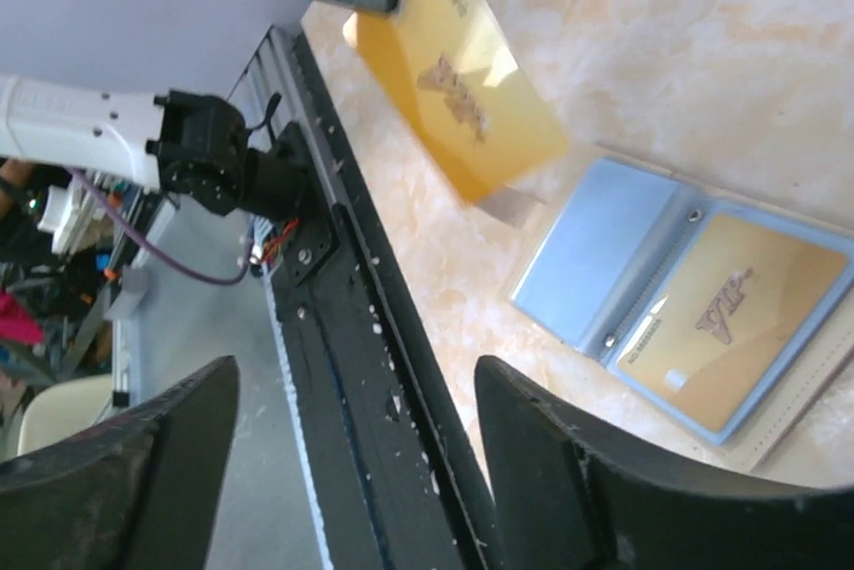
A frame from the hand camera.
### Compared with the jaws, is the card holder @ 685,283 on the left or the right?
Right

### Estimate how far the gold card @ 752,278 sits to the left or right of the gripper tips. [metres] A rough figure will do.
Right by 0.17 m

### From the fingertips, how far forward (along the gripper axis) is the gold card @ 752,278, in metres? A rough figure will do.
0.07 m

